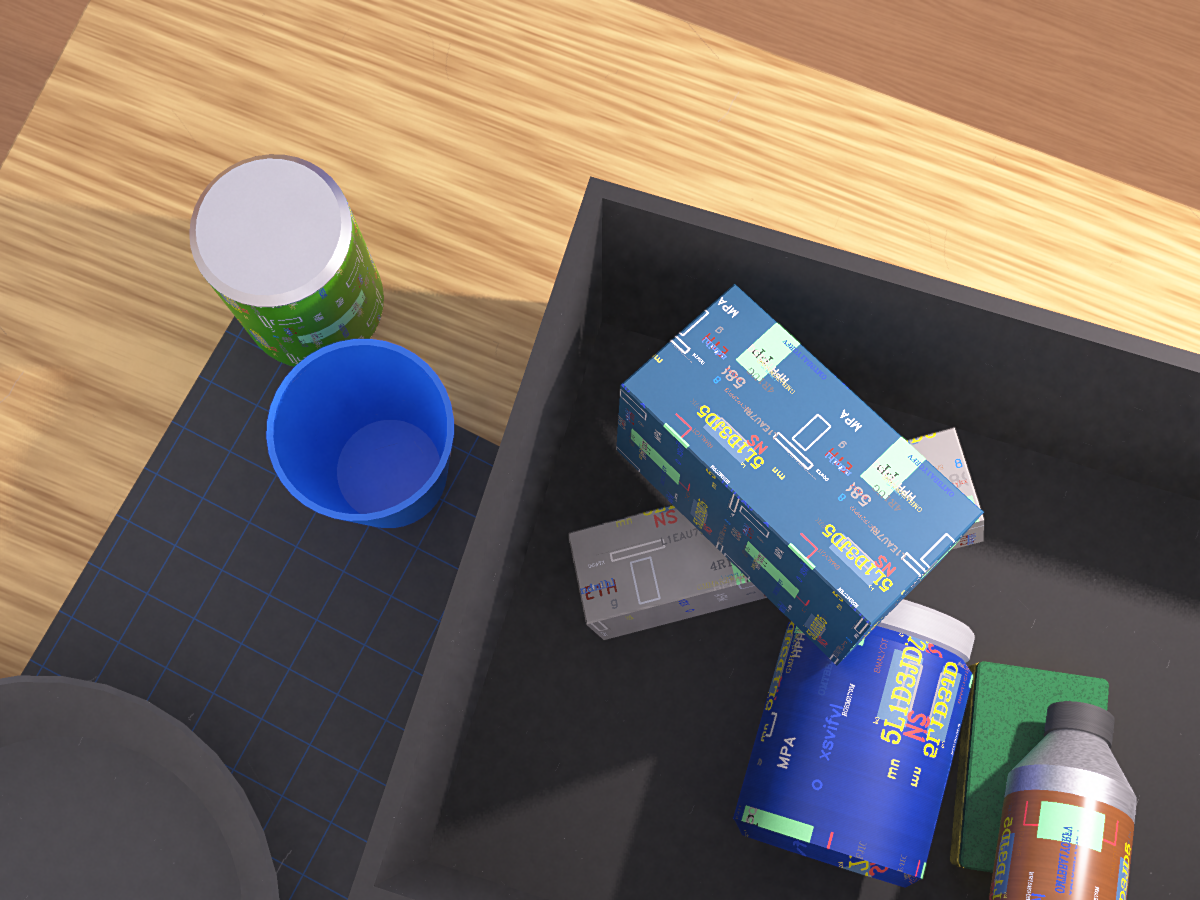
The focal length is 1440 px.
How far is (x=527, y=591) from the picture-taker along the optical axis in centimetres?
72.4

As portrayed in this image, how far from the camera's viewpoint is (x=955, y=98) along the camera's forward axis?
1.568 m

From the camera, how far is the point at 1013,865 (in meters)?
0.623

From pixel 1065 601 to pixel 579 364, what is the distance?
0.891 feet

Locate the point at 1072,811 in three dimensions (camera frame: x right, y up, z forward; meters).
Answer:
(0.204, -0.156, 0.621)

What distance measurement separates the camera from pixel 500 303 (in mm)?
762

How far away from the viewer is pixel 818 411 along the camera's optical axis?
585mm

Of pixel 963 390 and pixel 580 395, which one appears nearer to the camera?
pixel 963 390

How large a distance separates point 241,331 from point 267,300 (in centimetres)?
11.7

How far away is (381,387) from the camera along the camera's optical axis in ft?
2.306

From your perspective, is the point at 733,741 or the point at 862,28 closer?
the point at 733,741

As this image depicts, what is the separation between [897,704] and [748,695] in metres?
0.104

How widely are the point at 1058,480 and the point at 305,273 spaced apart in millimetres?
390

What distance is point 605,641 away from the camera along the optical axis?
0.719m

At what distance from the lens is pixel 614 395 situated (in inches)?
29.40

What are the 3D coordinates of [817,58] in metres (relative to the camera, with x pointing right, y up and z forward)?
(0.238, 0.429, 1.578)
